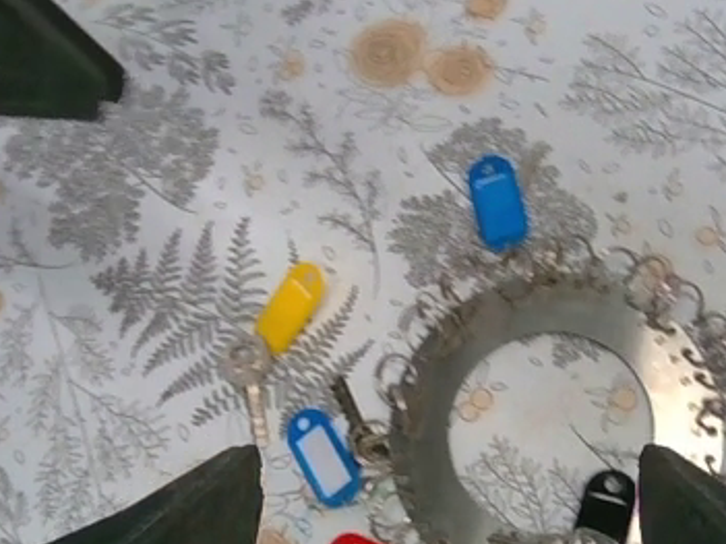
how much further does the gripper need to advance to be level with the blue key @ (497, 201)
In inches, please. approx. 8.4 in
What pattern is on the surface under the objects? It is a pale surface printed with grey ferns, leafy sprigs and tan round shapes.
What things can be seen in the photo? There are blue, yellow, black and red plastic pieces, some metal keys, a metal ring with hooks, a plant-patterned cloth or sheet, and dark shapes at the edges.
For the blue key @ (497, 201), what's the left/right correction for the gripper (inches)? right by 0.8 in
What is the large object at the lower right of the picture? A metal ring with small hooks around its edge
